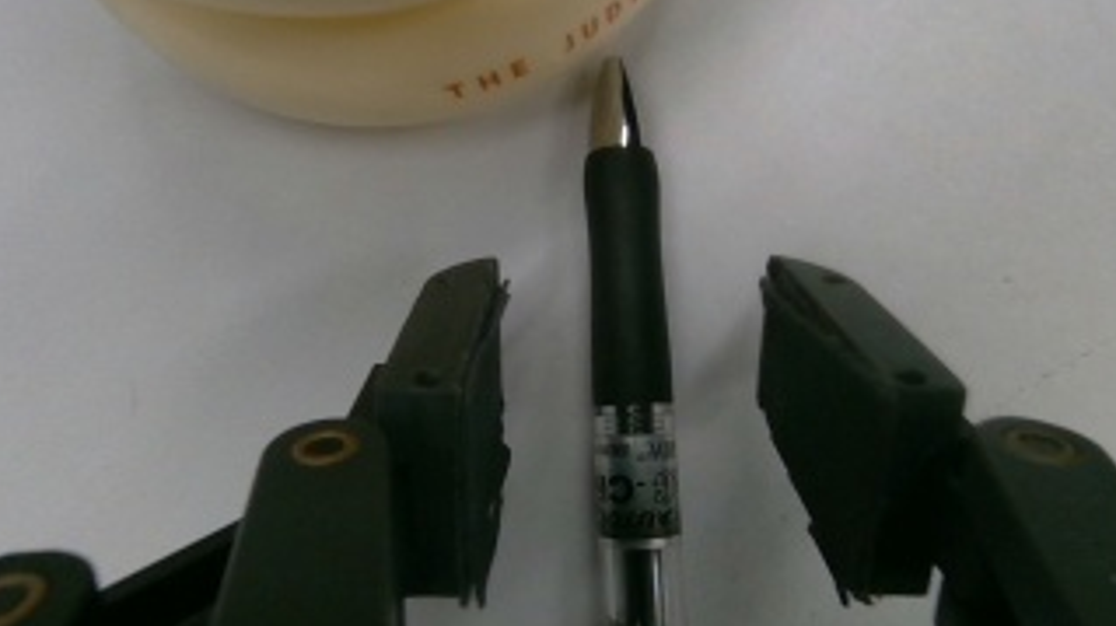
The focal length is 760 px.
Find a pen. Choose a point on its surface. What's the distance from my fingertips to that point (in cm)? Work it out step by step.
Where the fingertips would meet: pixel (618, 327), depth: about 11.4 cm
Pen: pixel (652, 550), depth: about 10.5 cm
Ahead = object depth - fingertip depth = 10.5 - 11.4 = -0.9 cm
Right of the fingertips: about 0.4 cm
Down from the fingertips: about 3.1 cm
Total distance = sqrt(ahead^2 + right^2 + down^2) = sqrt((-0.9)^2 + 0.4^2 + 3.1^2) = 3.3 cm
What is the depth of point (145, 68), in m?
0.128
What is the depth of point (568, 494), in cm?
11.6
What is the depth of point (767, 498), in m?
0.115
